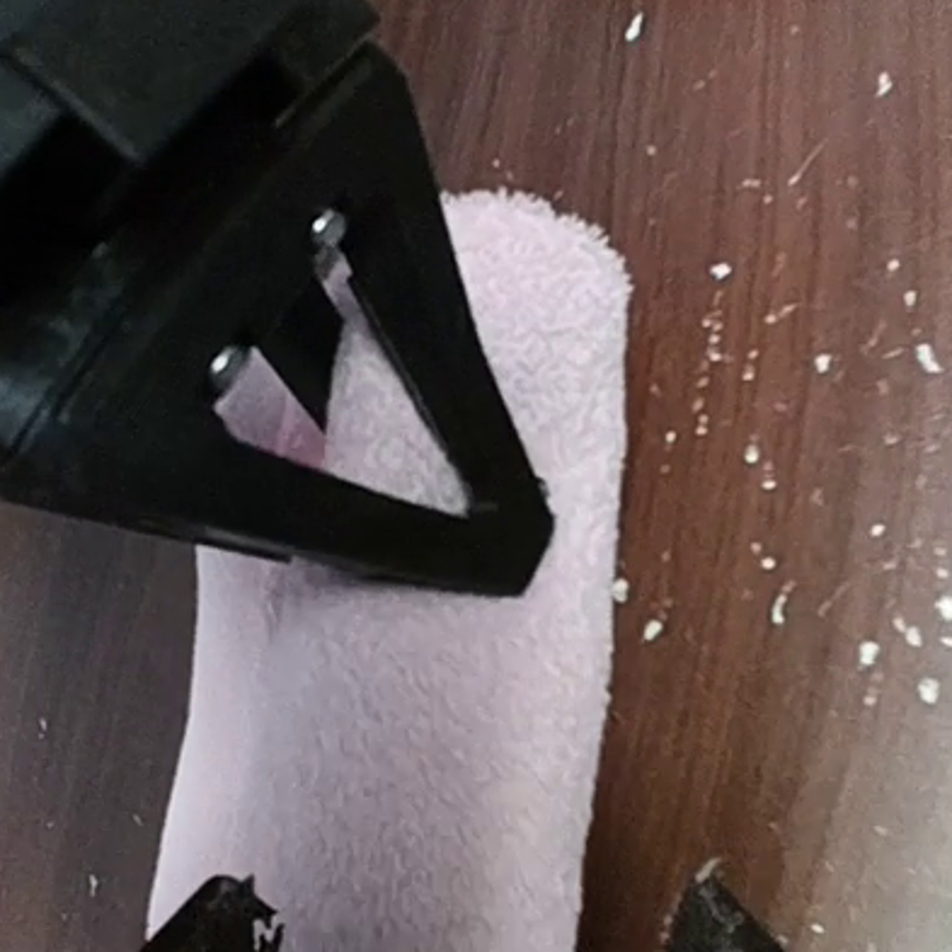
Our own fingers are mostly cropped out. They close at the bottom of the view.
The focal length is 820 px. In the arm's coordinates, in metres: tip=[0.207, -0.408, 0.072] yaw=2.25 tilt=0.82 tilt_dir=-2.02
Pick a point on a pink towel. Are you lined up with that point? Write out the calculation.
Pink towel: at (391, 761)
Spot straight below the gripper: (526, 893)
Gap right in the picture ~ -0.017 m
Gap up in the picture ~ 0.020 m
Picture right, in the arm's axes = (cos(yaw), sin(yaw)) = (cos(2.25), sin(2.25)) = (-0.628, 0.778)
Picture up, in the arm's axes = (-sin(yaw), cos(yaw)) = (-0.778, -0.628)
Move = gap right * picture right + gap up * picture up = -0.017 * (-0.628, 0.778) + 0.020 * (-0.778, -0.628) = (-0.005, -0.026) m
New position = tip + move = (0.207, -0.408) + (-0.005, -0.026) = (0.202, -0.434) m
Distance to move = sqrt((-0.005)**2 + (-0.026)**2) = 0.026 m
Lined up (within 0.02 m)? 0.026 >= 0.02, so no
